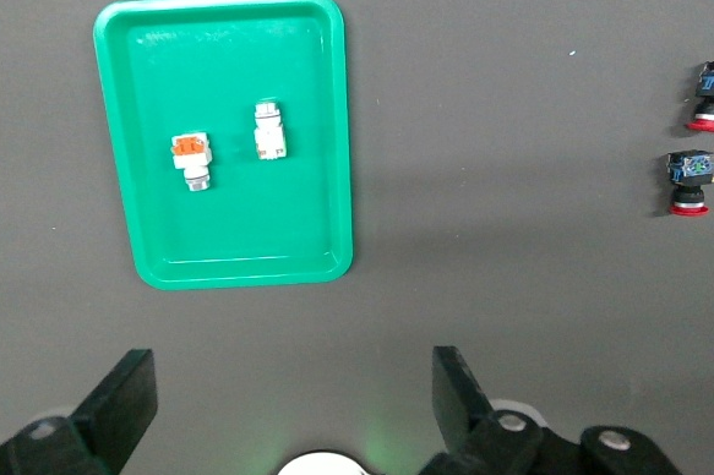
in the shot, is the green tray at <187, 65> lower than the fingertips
No.

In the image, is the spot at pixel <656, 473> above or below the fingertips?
The spot at pixel <656, 473> appears below the fingertips in the image.

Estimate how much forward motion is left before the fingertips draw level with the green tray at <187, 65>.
38.4 centimeters more.

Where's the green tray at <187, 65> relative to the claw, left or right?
Confirmed: left.

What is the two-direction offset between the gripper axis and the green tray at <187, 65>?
Shift 14.5 centimeters left and 18.0 centimeters up.

